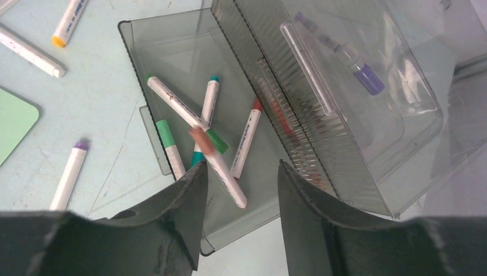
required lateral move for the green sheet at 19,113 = left
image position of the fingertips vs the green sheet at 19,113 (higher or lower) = lower
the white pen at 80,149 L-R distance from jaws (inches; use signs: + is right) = -7
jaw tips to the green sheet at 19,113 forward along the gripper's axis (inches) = 4
